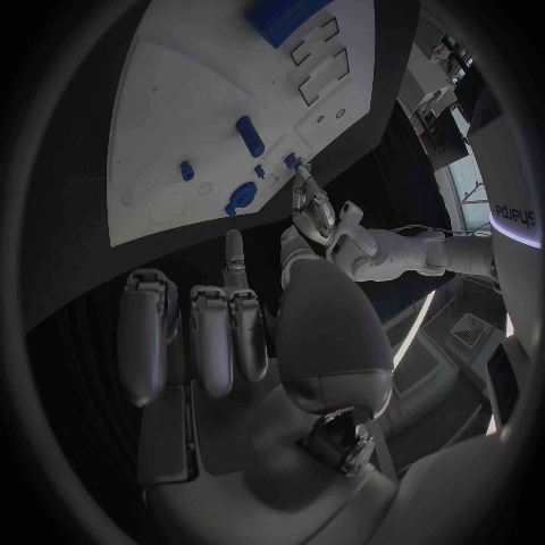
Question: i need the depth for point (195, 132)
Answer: Approx. 11.0 centimeters

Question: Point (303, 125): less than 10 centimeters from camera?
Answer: No

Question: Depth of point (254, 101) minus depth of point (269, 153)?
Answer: Approx. -10.9 centimeters

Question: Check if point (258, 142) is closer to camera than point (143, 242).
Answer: Yes

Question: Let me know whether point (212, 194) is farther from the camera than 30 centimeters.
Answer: No

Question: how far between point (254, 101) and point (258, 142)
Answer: Approx. 3.8 centimeters

